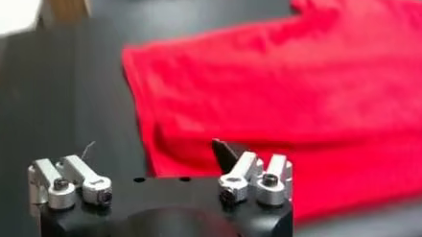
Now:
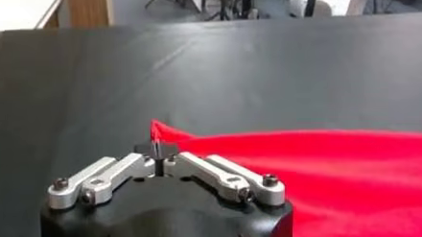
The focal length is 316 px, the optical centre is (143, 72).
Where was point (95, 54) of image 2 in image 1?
[84, 33]
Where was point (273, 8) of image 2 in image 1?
out of view
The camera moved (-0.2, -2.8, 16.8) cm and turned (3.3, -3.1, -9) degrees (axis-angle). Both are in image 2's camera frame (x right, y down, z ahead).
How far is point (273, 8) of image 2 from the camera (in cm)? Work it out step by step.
In image 1: out of view, so can't triangulate
Depth: about 318.9 cm
